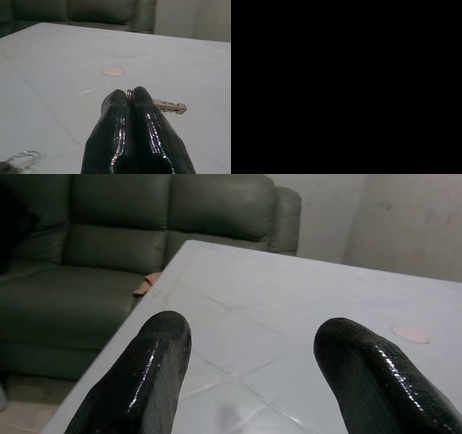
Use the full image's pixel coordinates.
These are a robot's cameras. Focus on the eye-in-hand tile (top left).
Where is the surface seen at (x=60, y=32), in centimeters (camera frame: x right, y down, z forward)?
(-23.8, -23.3, 80.1)

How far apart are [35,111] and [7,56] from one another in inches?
9.54

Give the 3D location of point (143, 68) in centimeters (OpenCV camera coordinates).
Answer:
(6.3, -4.2, 42.2)

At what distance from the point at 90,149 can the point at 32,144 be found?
6.81 inches

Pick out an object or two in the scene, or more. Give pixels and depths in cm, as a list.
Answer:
- single key (169,106): 11.5 cm

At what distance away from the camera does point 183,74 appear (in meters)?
0.407

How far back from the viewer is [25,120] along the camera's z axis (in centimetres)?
24.3

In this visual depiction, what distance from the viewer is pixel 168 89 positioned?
1.126 ft

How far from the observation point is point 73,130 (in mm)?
233

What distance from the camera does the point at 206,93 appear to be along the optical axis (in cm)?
34.3

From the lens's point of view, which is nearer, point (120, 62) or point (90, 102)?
point (90, 102)

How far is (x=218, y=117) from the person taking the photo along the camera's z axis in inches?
11.04

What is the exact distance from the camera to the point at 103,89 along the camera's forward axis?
32.7 cm

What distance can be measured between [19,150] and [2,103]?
0.353 feet

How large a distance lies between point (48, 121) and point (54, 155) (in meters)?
0.058

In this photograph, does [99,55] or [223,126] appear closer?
[223,126]

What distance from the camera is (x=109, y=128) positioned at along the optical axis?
65mm

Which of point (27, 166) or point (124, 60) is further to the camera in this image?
point (124, 60)
